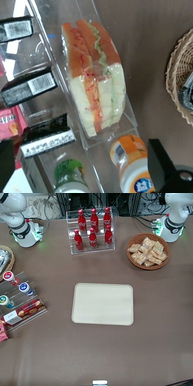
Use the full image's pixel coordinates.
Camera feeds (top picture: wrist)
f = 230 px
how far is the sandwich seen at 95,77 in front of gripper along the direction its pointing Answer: I'd say 53mm.
